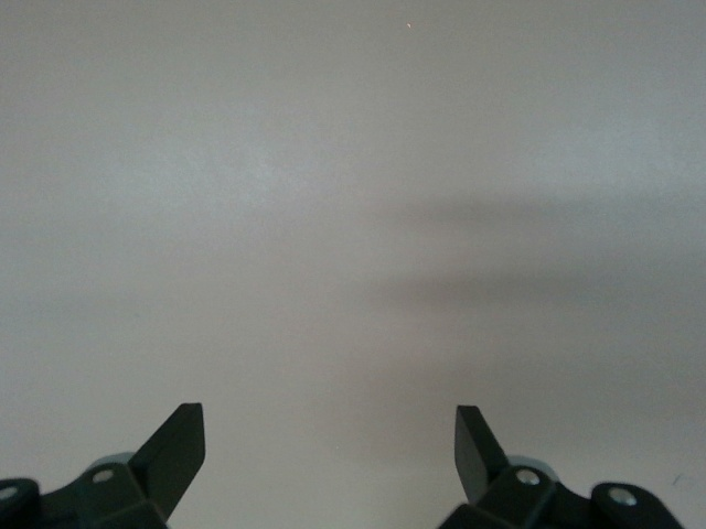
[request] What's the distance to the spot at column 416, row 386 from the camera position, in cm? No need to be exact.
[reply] 55 cm or so.
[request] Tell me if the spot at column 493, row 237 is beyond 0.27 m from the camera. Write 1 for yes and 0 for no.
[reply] 1
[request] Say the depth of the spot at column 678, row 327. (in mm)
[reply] The spot at column 678, row 327 sits about 515 mm away.
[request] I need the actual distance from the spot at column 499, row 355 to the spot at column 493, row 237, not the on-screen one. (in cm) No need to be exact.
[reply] Straight line: 15 cm.
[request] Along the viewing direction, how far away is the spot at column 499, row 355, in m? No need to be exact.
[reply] Roughly 0.53 m from the viewpoint.
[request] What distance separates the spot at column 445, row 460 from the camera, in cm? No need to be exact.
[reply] Roughly 61 cm.
